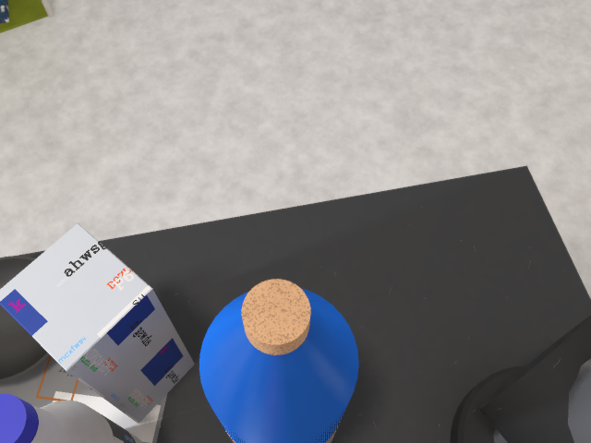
<question>Distance from camera: which is greater, the bottle @ column 279, row 365 or the box @ column 99, row 322?</question>
<answer>box</answer>
<question>Could you estimate how far point column 9, row 358 is from the camera? Measure in cm. Round it. Leave out the unit.</question>
<answer>55</answer>
<question>Tell me which of point column 26, row 350 and point column 50, row 419 sits nearer to the lens.</question>
<answer>point column 50, row 419</answer>
<question>Which is at a greater distance from the camera, point column 18, row 328 or point column 298, row 407?</question>
<answer>point column 18, row 328</answer>
<question>Which is closer: point column 174, row 223, point column 275, row 300?</question>
<answer>point column 275, row 300</answer>
<question>Could you work out the distance between the bottle @ column 279, row 365 and point column 50, row 419? Measure in cm. Round it. Leave out the unit.</question>
<answer>16</answer>
